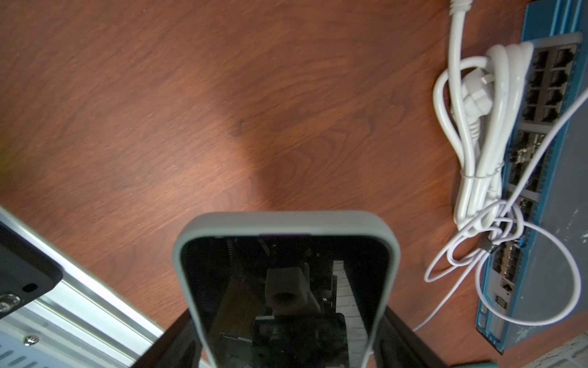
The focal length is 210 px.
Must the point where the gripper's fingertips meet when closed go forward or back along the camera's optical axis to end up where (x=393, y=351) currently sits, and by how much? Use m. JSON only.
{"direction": "back", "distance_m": 0.020}

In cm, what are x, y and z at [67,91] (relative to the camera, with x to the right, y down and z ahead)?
(-13.6, -5.7, 12.7)

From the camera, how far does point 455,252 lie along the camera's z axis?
0.28 m

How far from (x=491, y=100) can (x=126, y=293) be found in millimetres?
340

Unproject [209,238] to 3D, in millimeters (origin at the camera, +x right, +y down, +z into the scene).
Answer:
(-26, 15, 68)

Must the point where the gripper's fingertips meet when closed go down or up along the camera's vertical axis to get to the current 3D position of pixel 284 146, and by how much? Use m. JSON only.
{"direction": "up", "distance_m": 0.083}

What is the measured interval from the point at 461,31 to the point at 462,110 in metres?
0.05

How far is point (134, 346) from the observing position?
21.8 centimetres

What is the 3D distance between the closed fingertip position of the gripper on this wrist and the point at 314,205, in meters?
0.11

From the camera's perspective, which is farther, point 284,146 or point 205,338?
point 284,146

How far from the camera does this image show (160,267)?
7.39 inches

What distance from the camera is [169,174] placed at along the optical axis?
0.16 meters

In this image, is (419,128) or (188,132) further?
(419,128)

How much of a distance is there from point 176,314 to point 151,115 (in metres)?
0.18

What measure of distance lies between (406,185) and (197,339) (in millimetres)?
212

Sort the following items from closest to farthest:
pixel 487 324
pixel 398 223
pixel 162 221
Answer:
pixel 162 221 → pixel 398 223 → pixel 487 324

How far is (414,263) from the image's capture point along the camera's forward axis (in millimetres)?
266

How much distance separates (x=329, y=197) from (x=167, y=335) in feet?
0.51

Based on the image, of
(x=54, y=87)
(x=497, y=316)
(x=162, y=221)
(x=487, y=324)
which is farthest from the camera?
(x=487, y=324)

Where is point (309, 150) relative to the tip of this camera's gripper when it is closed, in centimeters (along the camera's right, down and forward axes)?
(1.7, -8.2, 7.9)

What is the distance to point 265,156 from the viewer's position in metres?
0.17

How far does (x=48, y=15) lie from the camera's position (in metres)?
0.11

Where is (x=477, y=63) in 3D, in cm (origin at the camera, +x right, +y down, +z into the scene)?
(14.5, -9.1, 15.8)

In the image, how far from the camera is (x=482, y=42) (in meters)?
0.17

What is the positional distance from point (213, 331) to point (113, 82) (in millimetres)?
149

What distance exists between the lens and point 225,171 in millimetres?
167
